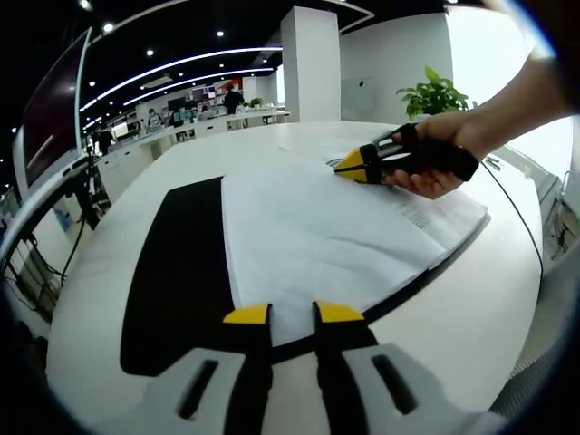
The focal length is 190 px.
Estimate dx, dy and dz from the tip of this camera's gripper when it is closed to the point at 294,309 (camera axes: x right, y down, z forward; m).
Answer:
(-0.002, 0.005, 0.005)

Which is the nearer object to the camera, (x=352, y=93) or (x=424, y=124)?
(x=424, y=124)

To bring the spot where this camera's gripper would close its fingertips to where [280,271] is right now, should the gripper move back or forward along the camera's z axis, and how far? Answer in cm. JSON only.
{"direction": "forward", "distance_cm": 3.4}

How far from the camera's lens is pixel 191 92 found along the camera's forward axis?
3594 millimetres

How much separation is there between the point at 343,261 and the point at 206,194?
0.233 m

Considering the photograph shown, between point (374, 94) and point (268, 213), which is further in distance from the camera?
point (374, 94)

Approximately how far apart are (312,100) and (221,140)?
2338mm

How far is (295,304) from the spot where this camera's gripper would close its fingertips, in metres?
0.009

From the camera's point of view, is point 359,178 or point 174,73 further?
point 174,73

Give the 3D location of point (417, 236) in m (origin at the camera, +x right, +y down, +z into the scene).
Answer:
(0.125, 0.019, 0.161)

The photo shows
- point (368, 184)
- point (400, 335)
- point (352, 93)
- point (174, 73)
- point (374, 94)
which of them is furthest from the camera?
point (174, 73)

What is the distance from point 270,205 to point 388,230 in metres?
0.140

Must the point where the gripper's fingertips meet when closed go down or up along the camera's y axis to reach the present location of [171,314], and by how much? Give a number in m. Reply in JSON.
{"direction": "down", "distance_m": 0.019}

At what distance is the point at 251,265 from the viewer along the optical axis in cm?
15.6

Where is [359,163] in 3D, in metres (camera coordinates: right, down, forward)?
(0.093, -0.074, 0.246)

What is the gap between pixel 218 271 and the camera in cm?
15.3

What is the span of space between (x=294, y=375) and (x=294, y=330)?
31mm

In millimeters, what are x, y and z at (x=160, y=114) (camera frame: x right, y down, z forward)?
(-3892, -3043, 4060)

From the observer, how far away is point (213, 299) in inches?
5.08

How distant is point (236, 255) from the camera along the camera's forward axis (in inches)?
6.60

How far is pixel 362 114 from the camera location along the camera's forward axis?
283.8 cm

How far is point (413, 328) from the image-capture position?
0.097 meters

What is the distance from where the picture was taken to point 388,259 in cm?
14.5

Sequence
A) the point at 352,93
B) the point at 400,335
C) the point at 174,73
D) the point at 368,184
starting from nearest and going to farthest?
1. the point at 400,335
2. the point at 368,184
3. the point at 352,93
4. the point at 174,73

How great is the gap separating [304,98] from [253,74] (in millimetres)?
4616

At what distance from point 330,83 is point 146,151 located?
111.48 inches

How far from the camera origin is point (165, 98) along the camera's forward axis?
4485 millimetres
